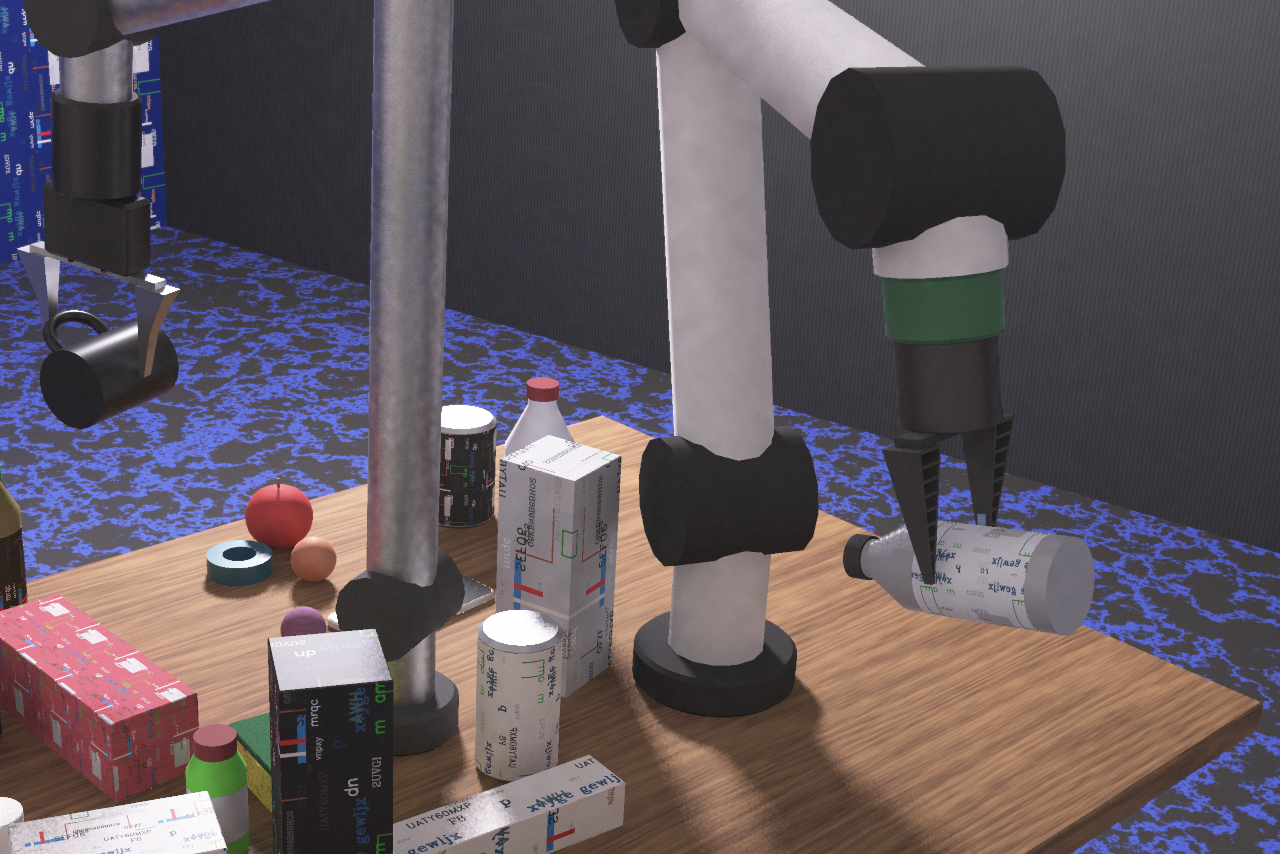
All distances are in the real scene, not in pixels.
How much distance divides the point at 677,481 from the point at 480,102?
3.45 meters

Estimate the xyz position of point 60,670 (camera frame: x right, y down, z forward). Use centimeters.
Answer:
(-45.0, 18.9, 138.8)

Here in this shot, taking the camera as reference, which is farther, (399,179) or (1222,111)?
(1222,111)

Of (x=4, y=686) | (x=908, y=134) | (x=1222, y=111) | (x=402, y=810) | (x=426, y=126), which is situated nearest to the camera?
(x=908, y=134)

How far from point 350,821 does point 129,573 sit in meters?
0.64

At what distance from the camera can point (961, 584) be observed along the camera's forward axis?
112.3cm

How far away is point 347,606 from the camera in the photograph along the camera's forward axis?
1396 mm

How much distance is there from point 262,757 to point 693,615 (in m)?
0.38

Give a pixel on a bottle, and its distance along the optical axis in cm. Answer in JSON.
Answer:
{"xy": [222, 781], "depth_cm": 126.0}

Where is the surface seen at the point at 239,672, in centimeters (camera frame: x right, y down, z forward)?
(-34.3, 21.1, 153.4)

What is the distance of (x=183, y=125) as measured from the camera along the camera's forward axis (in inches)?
215.61

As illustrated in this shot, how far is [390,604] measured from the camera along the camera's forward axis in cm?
137.6

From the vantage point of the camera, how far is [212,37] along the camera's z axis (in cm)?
529.4

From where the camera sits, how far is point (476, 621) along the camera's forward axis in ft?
5.39

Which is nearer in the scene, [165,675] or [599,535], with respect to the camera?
[165,675]

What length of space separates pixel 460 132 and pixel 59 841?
3.81 meters

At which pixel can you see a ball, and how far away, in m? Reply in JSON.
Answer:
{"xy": [313, 559], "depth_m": 1.676}

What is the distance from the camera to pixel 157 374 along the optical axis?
148.4 centimetres

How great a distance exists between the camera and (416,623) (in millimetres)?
1378
